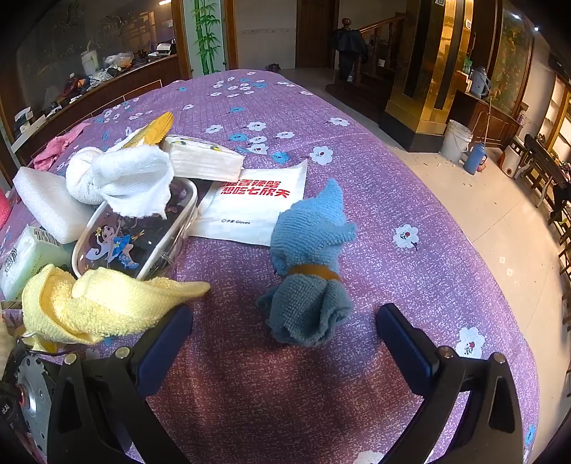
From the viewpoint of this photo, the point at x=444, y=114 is 135 cm away.
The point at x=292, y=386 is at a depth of 9 cm.
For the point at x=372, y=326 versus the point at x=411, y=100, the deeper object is the point at x=411, y=100.
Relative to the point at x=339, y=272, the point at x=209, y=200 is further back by 3 cm.
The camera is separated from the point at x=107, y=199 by 10 cm.
